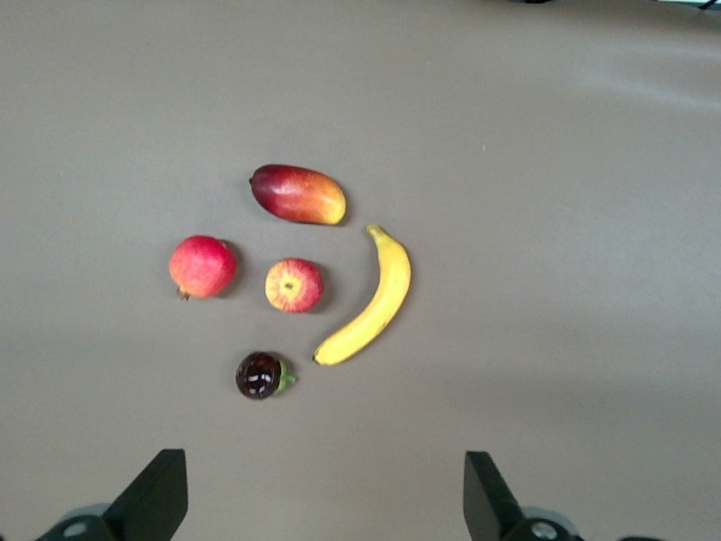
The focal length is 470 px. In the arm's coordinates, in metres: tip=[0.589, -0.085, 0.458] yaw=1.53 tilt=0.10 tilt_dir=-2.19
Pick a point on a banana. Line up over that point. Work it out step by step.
Banana: pixel (352, 338)
Where the gripper would land: (376, 336)
Gap right in the image ≈ -0.029 m
Gap up in the image ≈ -0.001 m
Image right, in the arm's axes = (cos(yaw), sin(yaw)) = (cos(1.53), sin(1.53)) = (0.041, 0.999)
Image up, in the arm's axes = (-sin(yaw), cos(yaw)) = (-0.999, 0.041)
Move = gap right × image right + gap up × image up = -0.029 × (0.041, 0.999) + (-0.001) × (-0.999, 0.041) = (0.000, -0.029) m
Target = tip + move = (0.589, -0.085) + (0.000, -0.029) = (0.589, -0.114) m
Length of the move = √(0.000² + (-0.029)²) = 0.029 m
Lined up before the move (within 0.02 m)? 0.029 ≥ 0.02, so no
